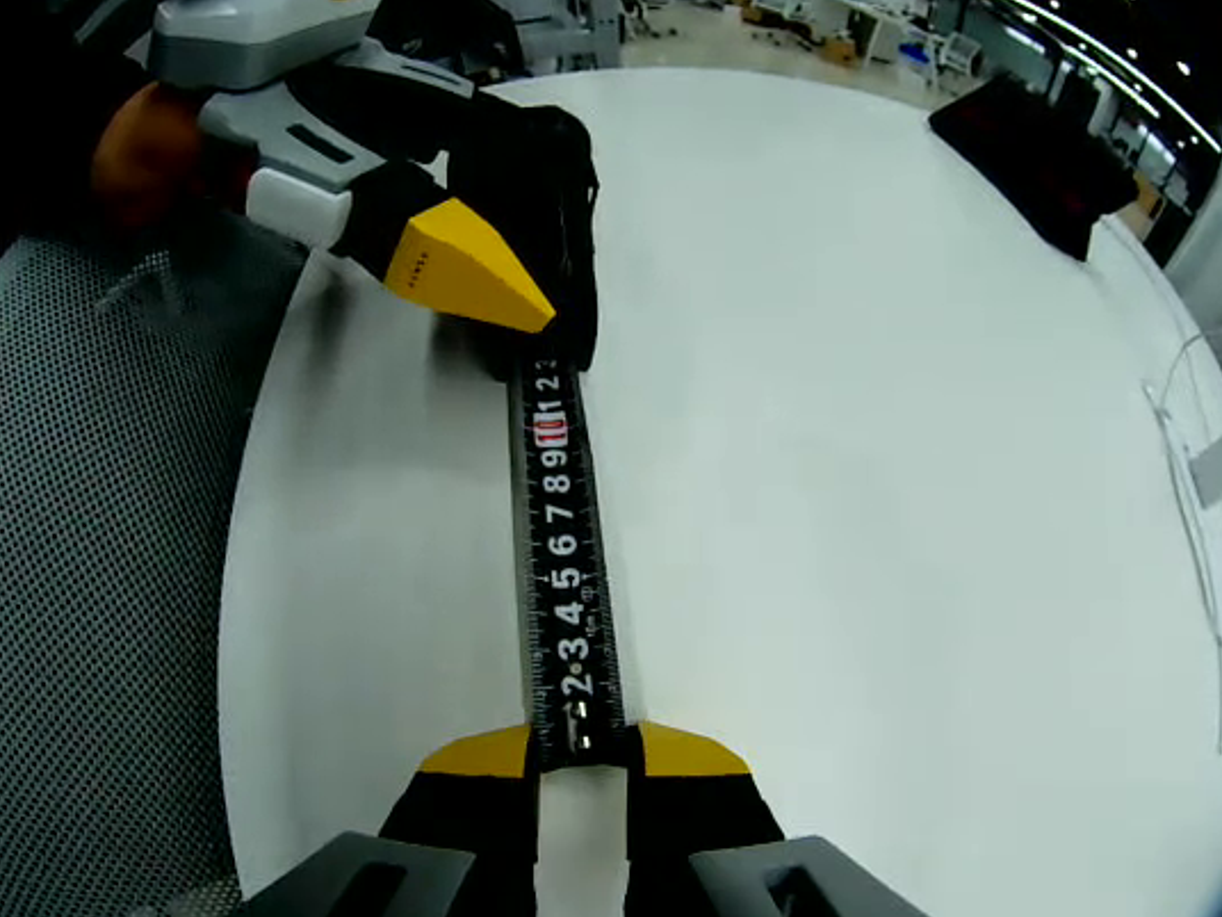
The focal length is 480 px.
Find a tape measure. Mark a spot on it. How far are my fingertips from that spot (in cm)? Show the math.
Where the fingertips would meet: pixel (599, 705), depth ≈ 12.5 cm
Tape measure: pixel (575, 699), depth ≈ 10.8 cm
Ahead = object depth - fingertip depth = 10.8 - 12.5 = -1.7 cm
Right of the fingertips ≈ -0.6 cm
Down from the fingertips ≈ -1.0 cm
Total distance = √(ahead² + right² + down²) = √((-1.7)² + (-0.6)² + (-1.0)²) = 2.1 cm
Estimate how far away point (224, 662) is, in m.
0.136
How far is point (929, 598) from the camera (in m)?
0.134
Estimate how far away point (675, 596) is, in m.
0.142
